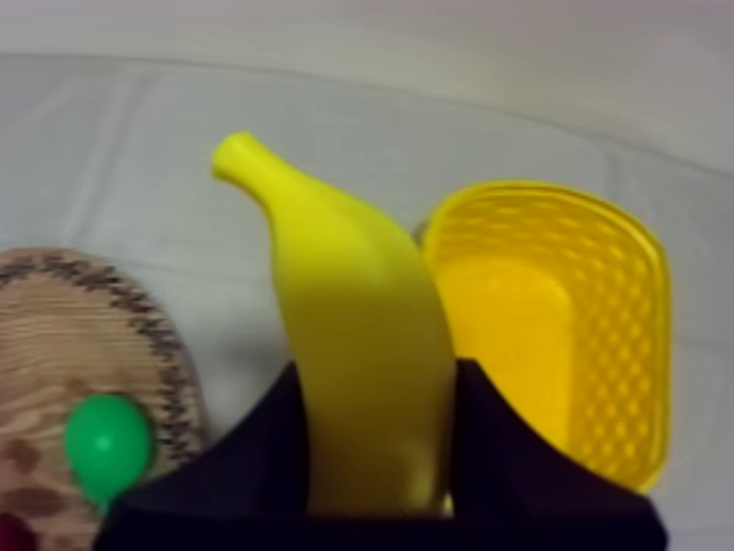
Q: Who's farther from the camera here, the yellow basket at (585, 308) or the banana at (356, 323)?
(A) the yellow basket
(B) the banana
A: A
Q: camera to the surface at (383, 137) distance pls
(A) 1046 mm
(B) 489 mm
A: B
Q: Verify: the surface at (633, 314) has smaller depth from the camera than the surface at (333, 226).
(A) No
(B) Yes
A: A
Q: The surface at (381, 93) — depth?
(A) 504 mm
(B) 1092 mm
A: A
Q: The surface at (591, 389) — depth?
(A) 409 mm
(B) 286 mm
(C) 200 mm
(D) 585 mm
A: A
